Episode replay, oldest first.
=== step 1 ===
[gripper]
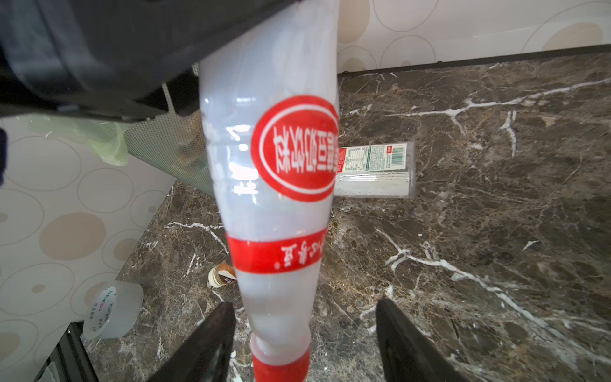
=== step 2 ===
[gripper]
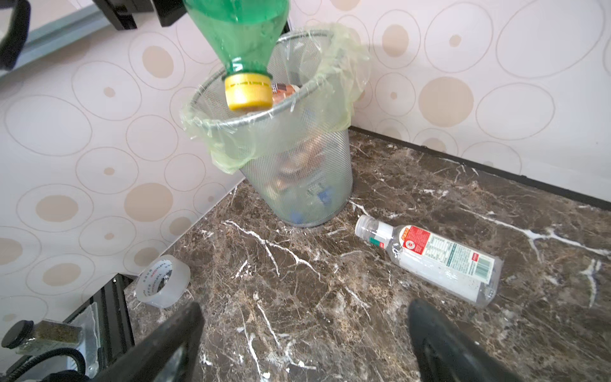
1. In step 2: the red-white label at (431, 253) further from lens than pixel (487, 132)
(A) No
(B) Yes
(A) No
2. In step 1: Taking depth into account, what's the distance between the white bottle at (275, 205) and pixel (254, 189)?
0.9cm.
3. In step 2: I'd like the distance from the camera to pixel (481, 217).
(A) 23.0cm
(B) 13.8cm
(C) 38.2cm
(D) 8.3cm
(C) 38.2cm
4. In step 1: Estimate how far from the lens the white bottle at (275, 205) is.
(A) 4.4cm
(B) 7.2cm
(B) 7.2cm
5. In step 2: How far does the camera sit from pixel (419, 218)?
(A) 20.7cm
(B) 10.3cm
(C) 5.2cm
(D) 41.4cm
(D) 41.4cm
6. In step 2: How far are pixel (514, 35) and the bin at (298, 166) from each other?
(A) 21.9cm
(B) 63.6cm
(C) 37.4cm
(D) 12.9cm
(C) 37.4cm
